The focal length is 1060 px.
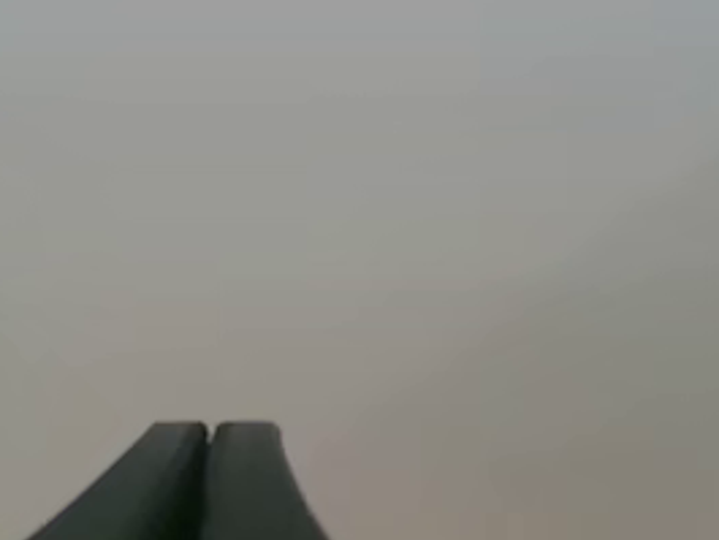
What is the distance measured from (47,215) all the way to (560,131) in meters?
0.231

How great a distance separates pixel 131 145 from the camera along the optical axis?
1.512 feet

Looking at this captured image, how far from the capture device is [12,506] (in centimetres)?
50.9

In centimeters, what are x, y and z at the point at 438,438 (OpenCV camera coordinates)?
(3.7, 7.9, 50.5)

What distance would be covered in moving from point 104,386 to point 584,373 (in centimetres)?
22.3

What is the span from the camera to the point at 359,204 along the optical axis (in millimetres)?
472

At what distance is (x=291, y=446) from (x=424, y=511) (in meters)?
0.072

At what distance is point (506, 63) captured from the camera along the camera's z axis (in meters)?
0.456

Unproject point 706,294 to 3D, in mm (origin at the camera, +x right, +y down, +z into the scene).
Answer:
(158, 11, 489)

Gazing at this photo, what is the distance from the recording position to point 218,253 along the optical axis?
1.563 feet

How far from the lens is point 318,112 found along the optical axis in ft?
1.507

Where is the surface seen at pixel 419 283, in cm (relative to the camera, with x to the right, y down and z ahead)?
(2.7, 0.6, 48.3)

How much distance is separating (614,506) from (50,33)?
1.118ft

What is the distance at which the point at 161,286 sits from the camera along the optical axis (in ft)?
1.575

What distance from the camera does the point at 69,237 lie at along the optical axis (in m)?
0.472

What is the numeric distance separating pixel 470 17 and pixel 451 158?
0.062 metres

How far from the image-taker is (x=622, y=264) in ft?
1.586
